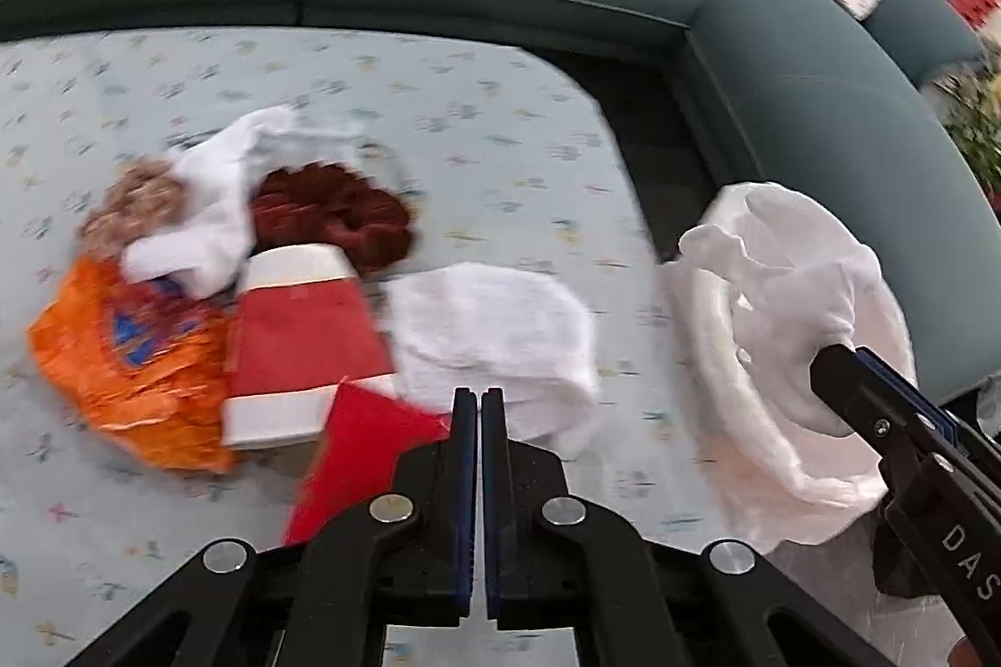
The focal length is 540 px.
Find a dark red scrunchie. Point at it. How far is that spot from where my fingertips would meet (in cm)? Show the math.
Where the fingertips would meet: at (478, 404), depth ≈ 13.1 cm
Dark red scrunchie: at (314, 202), depth ≈ 27.8 cm
Forward = object depth - fingertip depth = 27.8 - 13.1 = 14.7 cm
Right of the fingertips ≈ -8.8 cm
Down from the fingertips ≈ -6.8 cm
Distance = √(forward² + right² + down²) = √(14.7² + (-8.8)² + (-6.8)²) = 18.4 cm
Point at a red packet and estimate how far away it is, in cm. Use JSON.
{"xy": [368, 430], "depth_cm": 13.5}
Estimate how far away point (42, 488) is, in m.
0.18
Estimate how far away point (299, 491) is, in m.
0.22
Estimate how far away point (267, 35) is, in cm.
37.7
